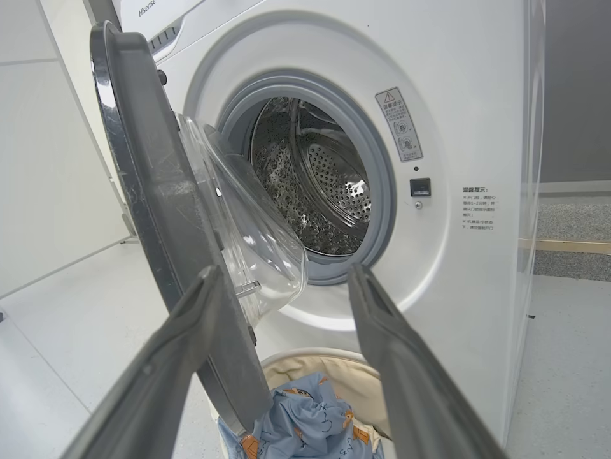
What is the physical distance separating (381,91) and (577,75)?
95.7 centimetres

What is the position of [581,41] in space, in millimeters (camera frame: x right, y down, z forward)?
(778, -530, 880)

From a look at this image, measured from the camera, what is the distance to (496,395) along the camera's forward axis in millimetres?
414

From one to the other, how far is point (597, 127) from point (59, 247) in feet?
7.904

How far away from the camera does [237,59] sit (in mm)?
448

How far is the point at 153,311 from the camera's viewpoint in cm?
122.7

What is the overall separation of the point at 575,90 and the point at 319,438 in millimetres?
1176

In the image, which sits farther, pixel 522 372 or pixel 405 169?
pixel 522 372

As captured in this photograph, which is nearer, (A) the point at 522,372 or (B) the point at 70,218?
(A) the point at 522,372

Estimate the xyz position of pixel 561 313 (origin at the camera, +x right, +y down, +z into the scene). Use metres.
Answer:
(0.624, 0.204, 0.782)

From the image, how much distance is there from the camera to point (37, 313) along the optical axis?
1.403 m

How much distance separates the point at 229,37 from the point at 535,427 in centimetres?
81.4

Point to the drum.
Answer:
(319, 184)

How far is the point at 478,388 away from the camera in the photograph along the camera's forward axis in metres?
0.425

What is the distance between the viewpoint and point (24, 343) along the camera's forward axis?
1.166m

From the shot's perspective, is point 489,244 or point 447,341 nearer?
point 489,244

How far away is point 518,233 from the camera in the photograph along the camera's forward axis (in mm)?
330

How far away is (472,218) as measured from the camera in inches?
13.47
